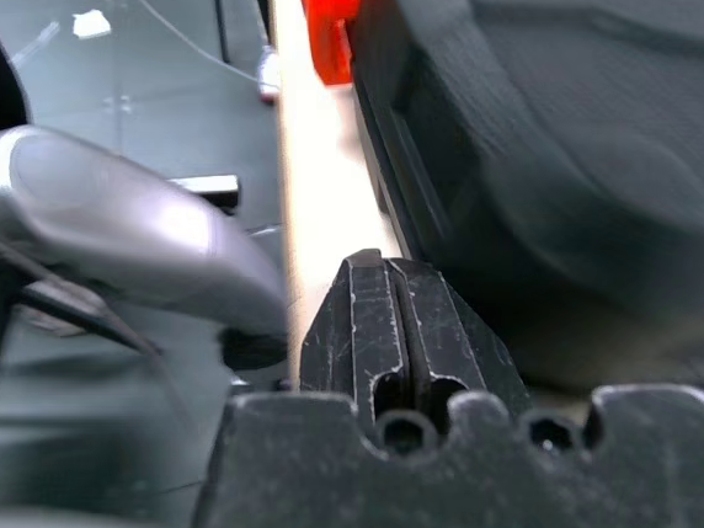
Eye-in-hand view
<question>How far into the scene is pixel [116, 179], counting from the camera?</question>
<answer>Approximately 34.4 cm</answer>
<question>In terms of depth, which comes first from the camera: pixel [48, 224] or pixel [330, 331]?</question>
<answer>Pixel [330, 331]</answer>
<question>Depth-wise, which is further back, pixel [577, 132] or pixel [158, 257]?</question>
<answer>Pixel [158, 257]</answer>
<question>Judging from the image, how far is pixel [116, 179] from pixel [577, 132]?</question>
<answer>Approximately 33.9 cm</answer>
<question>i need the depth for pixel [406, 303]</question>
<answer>Approximately 7.3 cm</answer>
